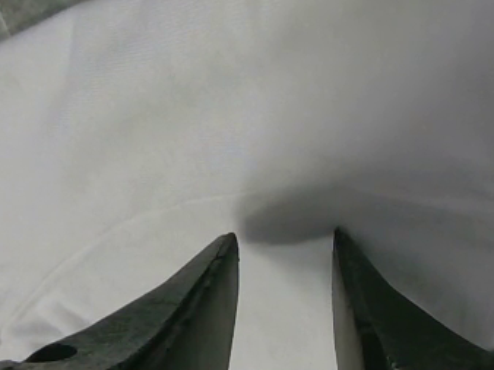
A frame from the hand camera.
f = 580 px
fingertip-to-white cloth located at (x=472, y=60) lateral offset ... 3.8 centimeters to the right.
the white cloth located at (x=472, y=60) axial distance ahead of gripper ... 0.9 centimeters.
